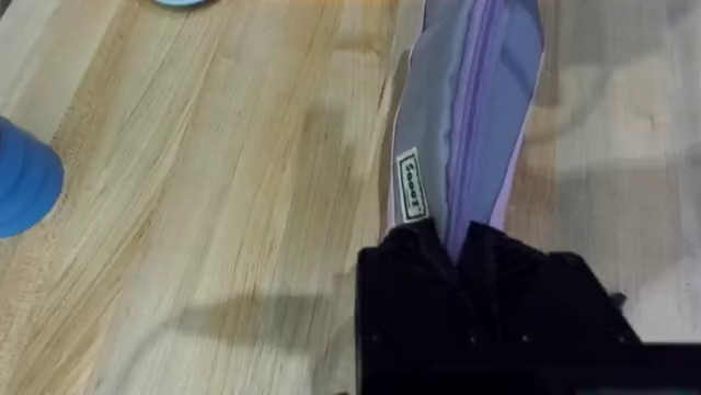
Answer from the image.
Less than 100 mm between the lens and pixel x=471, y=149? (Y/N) N
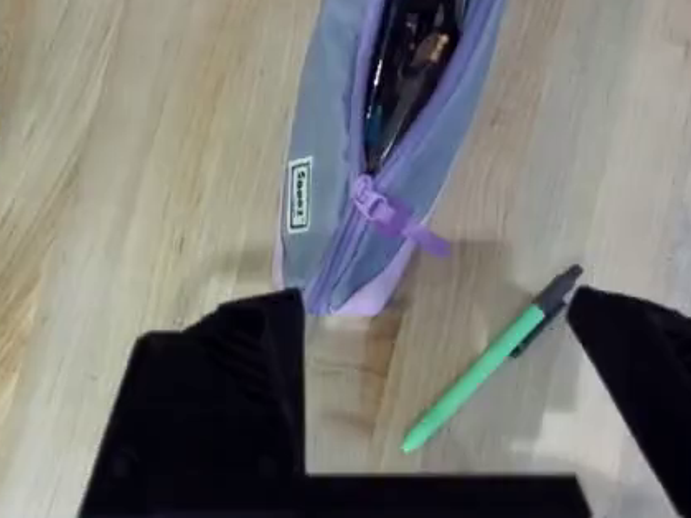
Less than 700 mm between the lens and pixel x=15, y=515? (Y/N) Y
